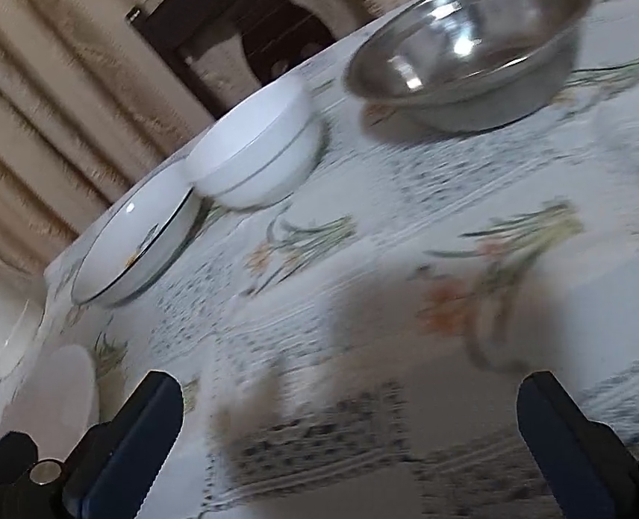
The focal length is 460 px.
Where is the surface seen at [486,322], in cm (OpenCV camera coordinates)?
(6.1, 2.3, 16.0)

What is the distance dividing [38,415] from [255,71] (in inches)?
25.39

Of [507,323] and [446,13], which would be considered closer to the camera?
[507,323]

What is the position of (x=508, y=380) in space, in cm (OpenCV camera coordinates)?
(6.2, 4.1, 14.0)

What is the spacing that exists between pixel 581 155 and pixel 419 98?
83mm

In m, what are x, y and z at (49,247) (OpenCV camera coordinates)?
(-0.640, -0.024, 0.958)

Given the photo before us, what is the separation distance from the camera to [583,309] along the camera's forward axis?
0.137 metres

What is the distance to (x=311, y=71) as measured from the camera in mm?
472

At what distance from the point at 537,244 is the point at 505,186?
4.3 cm

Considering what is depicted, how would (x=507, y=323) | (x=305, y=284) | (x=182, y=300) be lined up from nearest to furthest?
(x=507, y=323)
(x=305, y=284)
(x=182, y=300)

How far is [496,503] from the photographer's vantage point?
0.115 m

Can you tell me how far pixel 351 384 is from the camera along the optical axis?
0.179 m

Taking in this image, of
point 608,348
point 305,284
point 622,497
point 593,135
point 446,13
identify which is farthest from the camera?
point 446,13

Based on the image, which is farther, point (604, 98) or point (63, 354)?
point (63, 354)

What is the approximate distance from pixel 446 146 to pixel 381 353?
0.132m

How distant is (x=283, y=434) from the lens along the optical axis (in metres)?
0.182

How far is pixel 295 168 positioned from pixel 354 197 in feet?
0.172

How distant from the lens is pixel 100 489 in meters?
0.070

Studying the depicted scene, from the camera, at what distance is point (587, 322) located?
0.133 meters

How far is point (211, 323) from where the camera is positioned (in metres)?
0.273

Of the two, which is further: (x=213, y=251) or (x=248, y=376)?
(x=213, y=251)

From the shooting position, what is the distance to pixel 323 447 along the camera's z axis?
0.167 m

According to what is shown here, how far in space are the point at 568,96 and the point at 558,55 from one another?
0.034 m
